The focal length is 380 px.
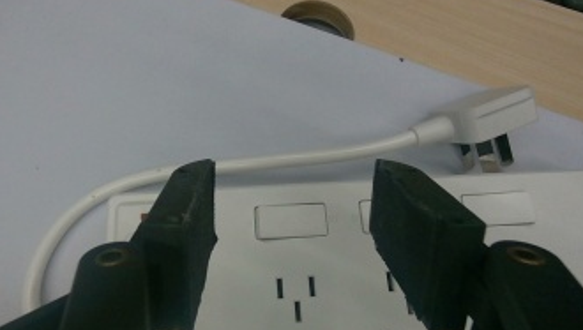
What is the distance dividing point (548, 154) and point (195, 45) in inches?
7.66

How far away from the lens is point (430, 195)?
8.7 cm

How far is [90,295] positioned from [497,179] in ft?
0.544

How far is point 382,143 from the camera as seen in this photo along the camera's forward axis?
178mm

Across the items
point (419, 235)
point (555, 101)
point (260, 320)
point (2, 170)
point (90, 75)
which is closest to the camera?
point (419, 235)

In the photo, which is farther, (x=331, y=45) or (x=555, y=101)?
(x=555, y=101)

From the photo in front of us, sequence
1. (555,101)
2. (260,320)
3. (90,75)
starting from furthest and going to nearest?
(555,101) > (90,75) > (260,320)

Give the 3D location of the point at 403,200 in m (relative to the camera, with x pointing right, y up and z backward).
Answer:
(0.025, -0.008, -0.089)

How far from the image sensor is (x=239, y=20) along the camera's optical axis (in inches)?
8.58

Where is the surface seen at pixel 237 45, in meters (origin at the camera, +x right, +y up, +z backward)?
(-0.031, 0.067, -0.213)

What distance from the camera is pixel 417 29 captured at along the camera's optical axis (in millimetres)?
252

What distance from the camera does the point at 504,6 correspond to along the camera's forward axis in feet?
0.866

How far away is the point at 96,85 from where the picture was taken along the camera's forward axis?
198 millimetres

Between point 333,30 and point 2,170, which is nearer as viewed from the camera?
point 2,170

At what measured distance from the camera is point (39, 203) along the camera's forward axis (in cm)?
17.5

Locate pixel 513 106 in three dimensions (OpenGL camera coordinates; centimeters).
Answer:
(9.4, 2.5, -17.1)

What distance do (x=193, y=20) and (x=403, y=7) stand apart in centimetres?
13.7

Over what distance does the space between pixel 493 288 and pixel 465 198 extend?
105 mm

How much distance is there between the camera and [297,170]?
190mm

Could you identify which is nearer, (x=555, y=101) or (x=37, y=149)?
(x=37, y=149)

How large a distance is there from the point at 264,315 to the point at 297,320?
13 millimetres

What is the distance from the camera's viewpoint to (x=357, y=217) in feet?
0.529

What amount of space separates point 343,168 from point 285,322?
8.0 centimetres
